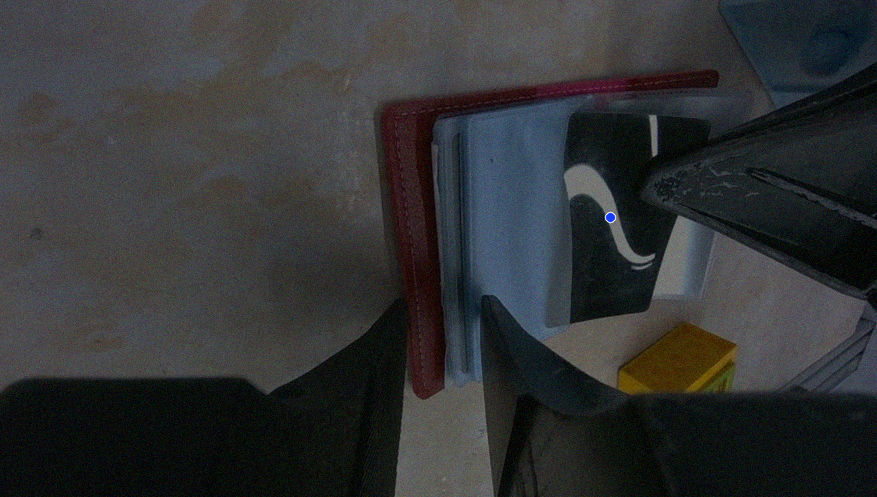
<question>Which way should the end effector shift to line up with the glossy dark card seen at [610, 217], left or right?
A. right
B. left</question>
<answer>A</answer>
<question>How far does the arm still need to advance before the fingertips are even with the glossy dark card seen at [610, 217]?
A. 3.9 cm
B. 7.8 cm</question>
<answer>A</answer>
